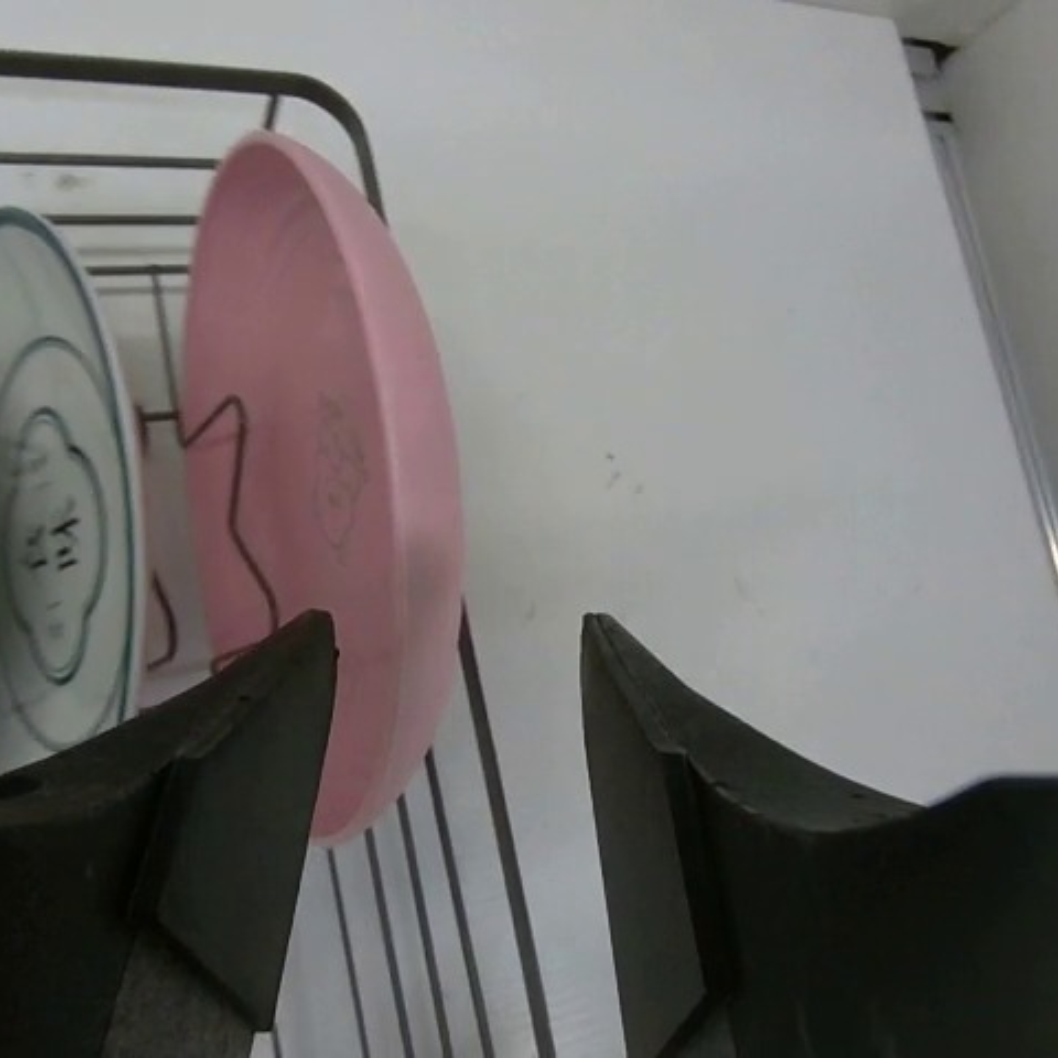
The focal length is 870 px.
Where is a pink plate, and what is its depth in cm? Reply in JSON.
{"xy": [325, 468], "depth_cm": 25.6}
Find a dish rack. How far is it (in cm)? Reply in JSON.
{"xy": [384, 975], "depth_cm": 33.7}
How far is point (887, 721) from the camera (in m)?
0.46
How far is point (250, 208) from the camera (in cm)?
25.2
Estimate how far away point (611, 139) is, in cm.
46.9
